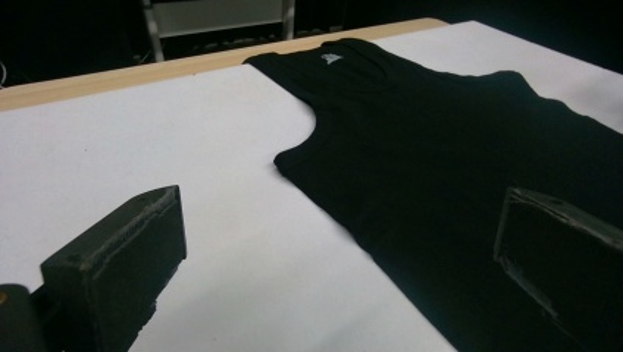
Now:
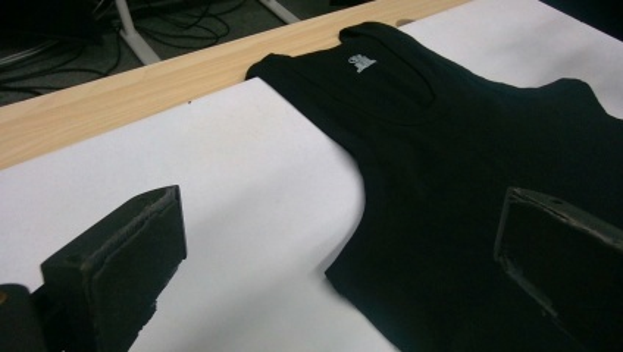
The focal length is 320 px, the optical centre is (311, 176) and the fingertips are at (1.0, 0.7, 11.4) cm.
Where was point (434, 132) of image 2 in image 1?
[381, 97]
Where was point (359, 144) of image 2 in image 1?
[317, 99]
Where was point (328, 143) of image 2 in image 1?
[295, 100]
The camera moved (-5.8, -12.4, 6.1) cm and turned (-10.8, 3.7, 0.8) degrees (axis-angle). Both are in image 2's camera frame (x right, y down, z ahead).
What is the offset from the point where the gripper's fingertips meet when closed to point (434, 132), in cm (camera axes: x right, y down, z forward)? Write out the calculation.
In image 1: (381, 97)
Lens distortion: small
With the camera's turn undone = (381, 97) rotated by (10.8, -3.7, -0.8) degrees = (362, 30)
Parallax in y = 30 - 132 = -102 px
Pixels from centre = 30 - 176 = -146 px
Depth = (focal length * move down - pixels from centre * move ahead) / parallax = (320 * (-12.4) - (-146) * 6.1) / (-102) = (-3968 - (-890.6)) / (-102) = -3077.4 / (-102) = 30.2 cm
Right of the camera = (x - centre x) * depth / focal length = (434 - 311) * 30.2 / 320 = 11.6 cm
Down from the camera = (y - centre y) * depth / focal length = (132 - 176) * 30.2 / 320 = -4.2 cm
Offset = (right, down, depth) - fingertips = (11.6, -4.2, 30.2) - (1.0, 0.7, 11.4) = (10.6, -4.9, 18.8) cm
Is that point where the fingertips would close? no
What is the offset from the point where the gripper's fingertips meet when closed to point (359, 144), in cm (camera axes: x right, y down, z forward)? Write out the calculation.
In image 1: (317, 99)
Lens distortion: small
With the camera's turn undone = (317, 99) rotated by (10.8, -3.7, -0.8) degrees = (294, 31)
Parallax in y = 31 - 144 = -113 px
Pixels from centre = 31 - 176 = -145 px
Depth = (focal length * move down - pixels from centre * move ahead) / parallax = (320 * (-12.4) - (-145) * 6.1) / (-113) = (-3968 - (-884.5)) / (-113) = -3083.5 / (-113) = 27.3 cm
Right of the camera = (x - centre x) * depth / focal length = (359 - 311) * 27.3 / 320 = 4.1 cm
Down from the camera = (y - centre y) * depth / focal length = (144 - 176) * 27.3 / 320 = -2.7 cm
Offset = (right, down, depth) - fingertips = (4.1, -2.7, 27.3) - (1.0, 0.7, 11.4) = (3.1, -3.4, 15.9) cm
Is that point where the fingertips would close? no
